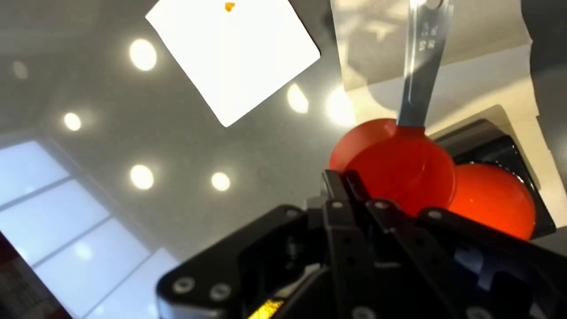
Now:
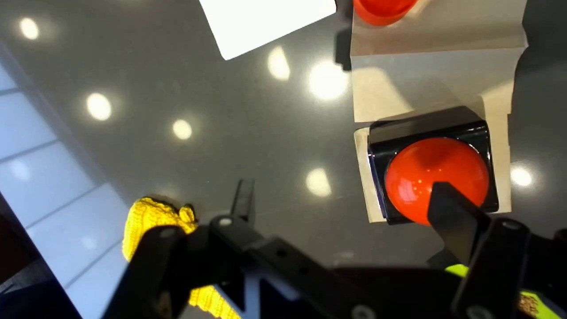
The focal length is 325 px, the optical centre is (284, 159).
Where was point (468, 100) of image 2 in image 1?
[486, 112]
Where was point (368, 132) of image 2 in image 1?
hidden
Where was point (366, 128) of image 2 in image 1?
hidden
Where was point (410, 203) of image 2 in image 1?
hidden
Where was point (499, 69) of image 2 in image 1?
[510, 72]
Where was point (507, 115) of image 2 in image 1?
[536, 117]
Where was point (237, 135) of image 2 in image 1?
[252, 193]
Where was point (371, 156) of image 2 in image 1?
hidden
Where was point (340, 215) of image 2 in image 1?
hidden
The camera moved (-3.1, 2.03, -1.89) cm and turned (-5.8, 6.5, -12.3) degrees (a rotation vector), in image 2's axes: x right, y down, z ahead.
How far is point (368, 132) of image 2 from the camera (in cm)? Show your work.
Same point in image 1: hidden, so can't triangulate
Estimated depth ~ 39.7 cm
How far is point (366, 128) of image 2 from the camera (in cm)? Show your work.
Same point in image 1: hidden, so can't triangulate
Estimated depth ~ 39.7 cm
